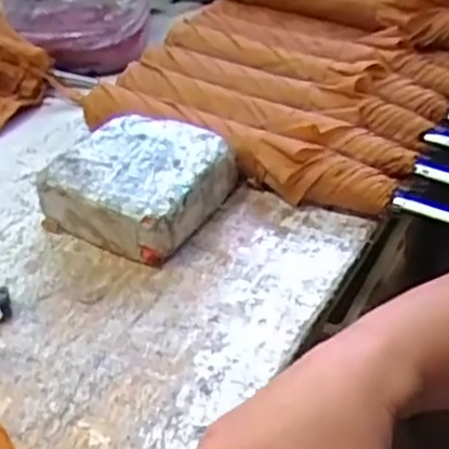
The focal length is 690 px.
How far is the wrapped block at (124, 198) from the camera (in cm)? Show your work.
Edge pixels: (36, 181), (237, 181)
Real span ~ 15.9 cm
Apparent span = 237 - 36 = 201 px
Distance from the camera = focal length * real span / apparent span = 690 * 15.9 / 201 = 54.6 cm
